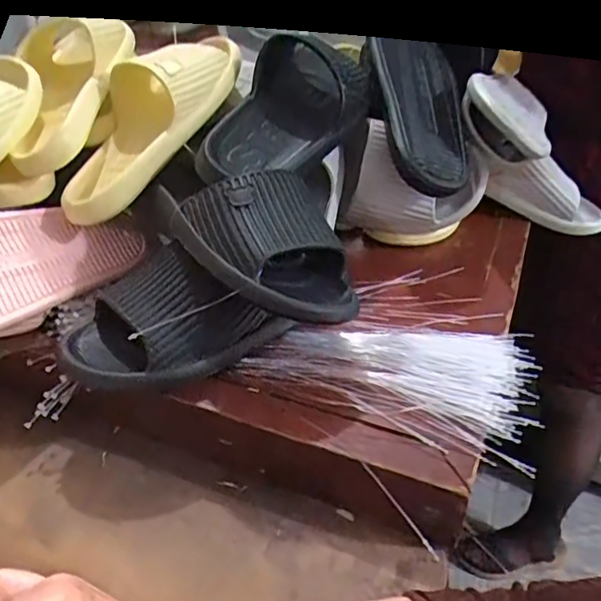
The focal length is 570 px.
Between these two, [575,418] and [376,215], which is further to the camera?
[575,418]

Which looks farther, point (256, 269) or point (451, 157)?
point (451, 157)

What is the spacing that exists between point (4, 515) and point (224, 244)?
267 mm

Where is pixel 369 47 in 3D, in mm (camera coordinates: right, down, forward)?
(77, -280, 627)

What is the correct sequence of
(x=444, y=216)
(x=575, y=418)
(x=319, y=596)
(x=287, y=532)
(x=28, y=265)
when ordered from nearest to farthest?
(x=319, y=596), (x=287, y=532), (x=28, y=265), (x=444, y=216), (x=575, y=418)

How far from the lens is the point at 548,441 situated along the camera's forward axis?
1.03 meters

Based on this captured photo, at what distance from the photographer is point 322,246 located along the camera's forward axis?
445 mm

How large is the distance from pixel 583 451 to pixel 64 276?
99.6 centimetres

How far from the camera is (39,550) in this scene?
41.0 centimetres

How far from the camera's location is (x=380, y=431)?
0.42 meters

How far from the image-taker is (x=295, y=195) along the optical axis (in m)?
0.48

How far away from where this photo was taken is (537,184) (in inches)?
26.50

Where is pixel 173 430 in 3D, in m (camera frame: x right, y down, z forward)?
(-0.110, 0.112, 0.491)

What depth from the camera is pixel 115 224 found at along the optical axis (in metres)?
0.56

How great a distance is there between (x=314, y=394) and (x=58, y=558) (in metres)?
0.22

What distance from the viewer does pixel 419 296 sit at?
0.57 meters

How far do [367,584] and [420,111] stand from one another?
0.45 meters

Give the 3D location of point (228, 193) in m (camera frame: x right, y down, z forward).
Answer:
(-0.057, -0.084, 0.447)

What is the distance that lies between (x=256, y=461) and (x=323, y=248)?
178mm

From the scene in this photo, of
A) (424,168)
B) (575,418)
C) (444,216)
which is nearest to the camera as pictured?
(424,168)

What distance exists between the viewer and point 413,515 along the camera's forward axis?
0.40 m

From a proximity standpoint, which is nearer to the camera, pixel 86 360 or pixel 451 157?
pixel 86 360

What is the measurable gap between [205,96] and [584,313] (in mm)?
631
